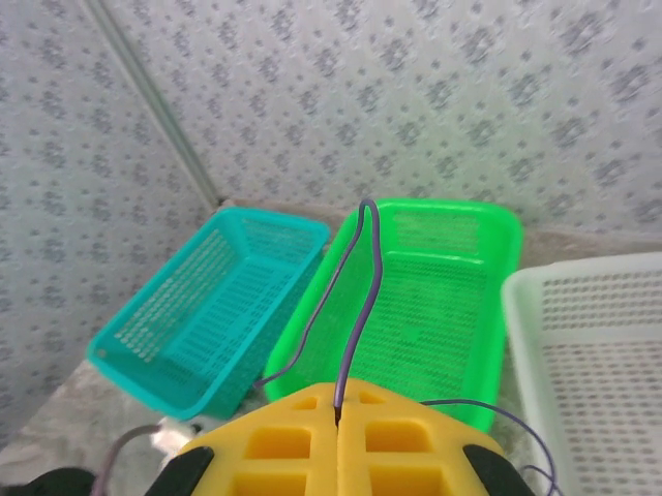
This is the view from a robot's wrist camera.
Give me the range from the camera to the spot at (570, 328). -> 504 mm
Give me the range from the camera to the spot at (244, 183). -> 960 mm
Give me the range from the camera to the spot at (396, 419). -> 72 mm
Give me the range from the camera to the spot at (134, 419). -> 617 mm
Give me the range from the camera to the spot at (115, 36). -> 763 mm
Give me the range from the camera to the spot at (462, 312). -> 581 mm
